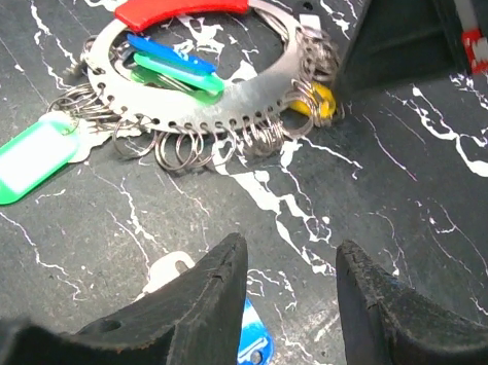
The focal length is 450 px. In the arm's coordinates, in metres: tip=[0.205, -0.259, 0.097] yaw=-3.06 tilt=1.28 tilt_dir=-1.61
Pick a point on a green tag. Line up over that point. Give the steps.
Green tag: at (27, 159)
Going straight down, the gripper lands at: (230, 286)
Error right in the picture ≈ -0.098 m
Error up in the picture ≈ 0.049 m
Picture right, in the arm's axes = (cos(yaw), sin(yaw)) = (cos(-3.06), sin(-3.06)) = (-0.997, -0.082)
Picture up, in the arm's axes = (-sin(yaw), cos(yaw)) = (0.082, -0.997)
Move = error right * picture right + error up * picture up = -0.098 * (-0.997, -0.082) + 0.049 * (0.082, -0.997) = (0.102, -0.041) m
Target = tip + move = (0.205, -0.259) + (0.102, -0.041) = (0.307, -0.300) m
Distance to move = sqrt(0.102^2 + (-0.041)^2) = 0.110 m
Lined up before moving (within 0.02 m)? 0.110 >= 0.02, so no
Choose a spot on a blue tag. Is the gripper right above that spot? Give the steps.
Blue tag: at (178, 60)
Going straight down, the gripper lands at: (230, 286)
Error right in the picture ≈ -0.039 m
Error up in the picture ≈ 0.114 m
Picture right, in the arm's axes = (cos(yaw), sin(yaw)) = (cos(-3.06), sin(-3.06)) = (-0.997, -0.082)
Picture up, in the arm's axes = (-sin(yaw), cos(yaw)) = (0.082, -0.997)
Move = error right * picture right + error up * picture up = -0.039 * (-0.997, -0.082) + 0.114 * (0.082, -0.997) = (0.048, -0.110) m
Target = tip + move = (0.205, -0.259) + (0.048, -0.110) = (0.253, -0.369) m
Distance to move = sqrt(0.048^2 + (-0.110)^2) = 0.120 m
Lined up (within 0.02 m)? 0.120 >= 0.02, so no
